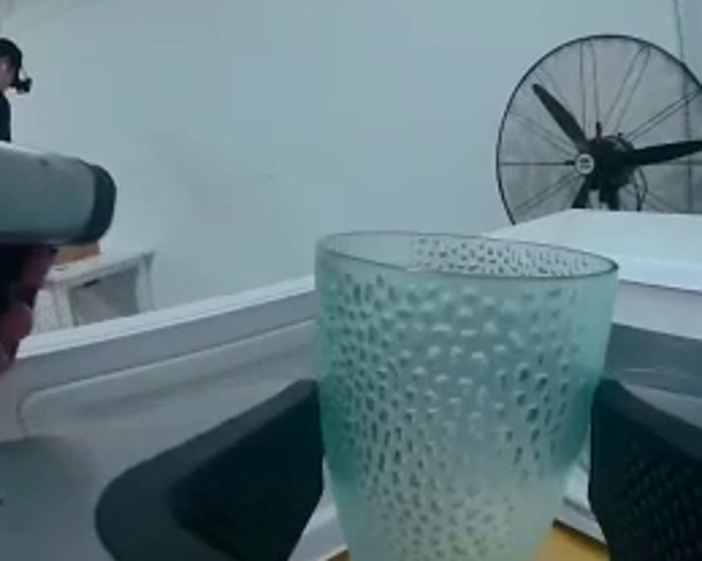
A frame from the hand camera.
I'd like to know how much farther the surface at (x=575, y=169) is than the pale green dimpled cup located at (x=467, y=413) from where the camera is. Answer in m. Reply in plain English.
From the camera, the surface at (x=575, y=169) is more distant than the pale green dimpled cup located at (x=467, y=413) by 0.99 metres.
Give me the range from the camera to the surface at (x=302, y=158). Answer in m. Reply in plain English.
From the look of it, the surface at (x=302, y=158) is 1.72 metres from the camera.
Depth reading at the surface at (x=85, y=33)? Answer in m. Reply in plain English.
Seen from the camera, the surface at (x=85, y=33) lies at a depth of 1.93 metres.
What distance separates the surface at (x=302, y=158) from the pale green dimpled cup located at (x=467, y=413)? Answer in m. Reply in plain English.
In the real scene, the surface at (x=302, y=158) and the pale green dimpled cup located at (x=467, y=413) are separated by 1.74 metres, point to point.
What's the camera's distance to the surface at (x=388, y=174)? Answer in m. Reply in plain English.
The camera sees the surface at (x=388, y=174) at a depth of 1.62 metres.
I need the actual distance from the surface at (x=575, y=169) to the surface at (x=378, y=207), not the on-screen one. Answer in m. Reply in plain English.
The distance of the surface at (x=575, y=169) from the surface at (x=378, y=207) is about 0.83 metres.
